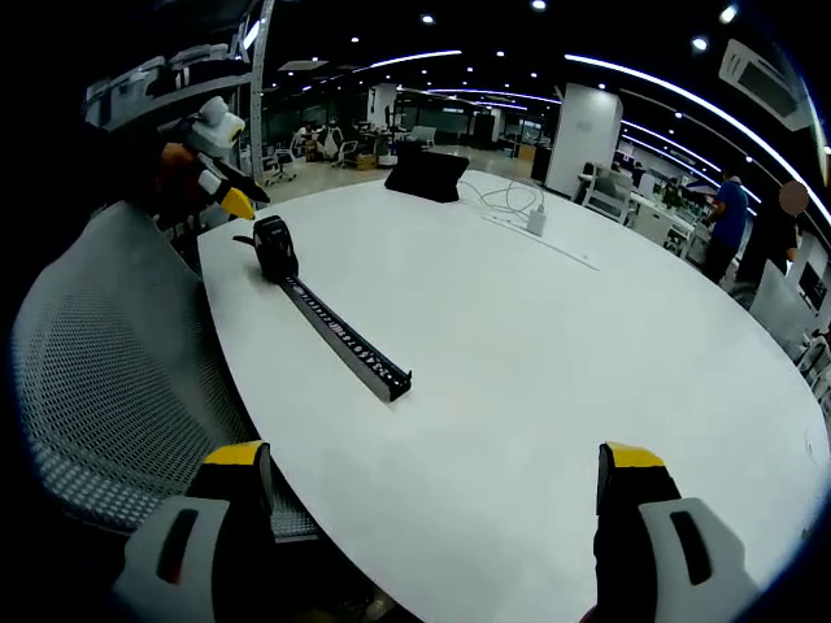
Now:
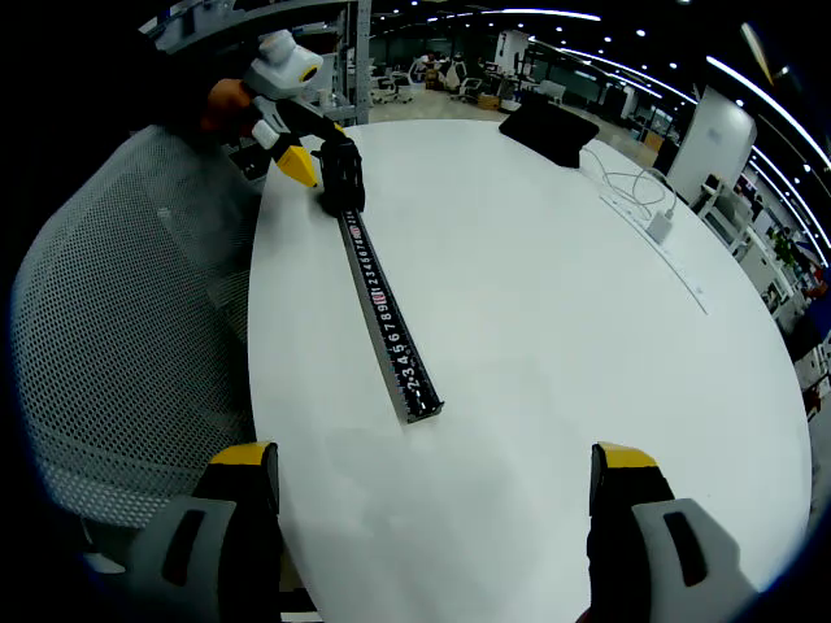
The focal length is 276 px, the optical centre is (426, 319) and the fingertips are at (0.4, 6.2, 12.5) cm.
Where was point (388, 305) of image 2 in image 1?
[345, 330]
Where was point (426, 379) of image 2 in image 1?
[392, 365]
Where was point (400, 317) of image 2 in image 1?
[357, 335]
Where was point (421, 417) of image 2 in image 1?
[399, 394]
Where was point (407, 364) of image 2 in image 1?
[374, 361]
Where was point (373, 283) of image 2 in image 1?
[327, 320]
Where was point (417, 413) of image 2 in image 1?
[395, 391]
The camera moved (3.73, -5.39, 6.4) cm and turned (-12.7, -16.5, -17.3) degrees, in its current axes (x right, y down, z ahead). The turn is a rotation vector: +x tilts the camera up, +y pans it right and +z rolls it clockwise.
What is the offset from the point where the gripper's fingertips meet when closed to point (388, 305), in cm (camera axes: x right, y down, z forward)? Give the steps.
Match in image 1: (345, 330)
Lens distortion: small
Without the rotation = (345, 330) rotated by (12.7, 16.5, 17.3) degrees = (435, 257)
Disparity in y = 257 - 305 = -48 px
Pixels from centre = 257 - 319 = -62 px
Depth = (focal length * move down - pixels from centre * move ahead) / disparity = (276 * (-5.39) - (-62) * 6.4) / (-48) = (-1487.64 - (-396.8)) / (-48) = -1090.84 / (-48) = 22.7 cm
Right of the camera = (x - centre x) * depth / focal length = (388 - 426) * 22.7 / 276 = -3.1 cm
Down from the camera = (y - centre y) * depth / focal length = (305 - 319) * 22.7 / 276 = -1.2 cm
From the fingertips = (right, down, depth) - fingertips = (-3.1, -1.2, 22.7) - (0.4, 6.2, 12.5) = (-3.5, -7.4, 10.2) cm
Would the fingertips close on that exact spot? no
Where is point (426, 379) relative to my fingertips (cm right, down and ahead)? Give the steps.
Match in image 1: (392, 365)
Lens distortion: small
Without the rotation = (392, 365) rotated by (12.7, 16.5, 17.3) degrees = (468, 304)
Disparity in y = 304 - 379 = -75 px
Pixels from centre = 304 - 319 = -15 px
Depth = (focal length * move down - pixels from centre * move ahead) / disparity = (276 * (-5.39) - (-15) * 6.4) / (-75) = (-1487.64 - (-96)) / (-75) = -1391.64 / (-75) = 18.6 cm
Right of the camera = (x - centre x) * depth / focal length = (426 - 426) * 18.6 / 276 = 0.0 cm
Down from the camera = (y - centre y) * depth / focal length = (379 - 319) * 18.6 / 276 = 4.0 cm
From the fingertips = (right, down, depth) - fingertips = (0.0, 4.0, 18.6) - (0.4, 6.2, 12.5) = (-0.4, -2.2, 6.1) cm
Would the fingertips close on that exact spot? no
